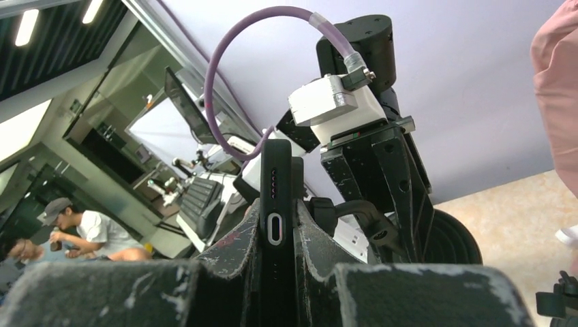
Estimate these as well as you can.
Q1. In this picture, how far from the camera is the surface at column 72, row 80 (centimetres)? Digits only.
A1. 378.5

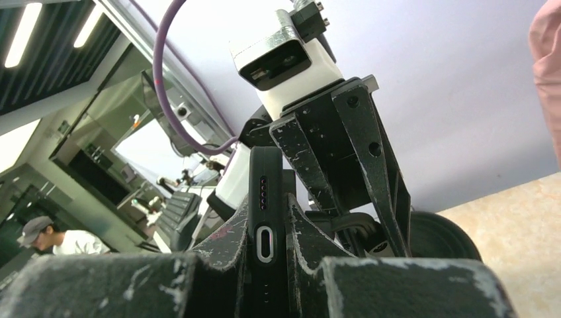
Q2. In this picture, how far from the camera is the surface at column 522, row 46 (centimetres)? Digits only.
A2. 51.7

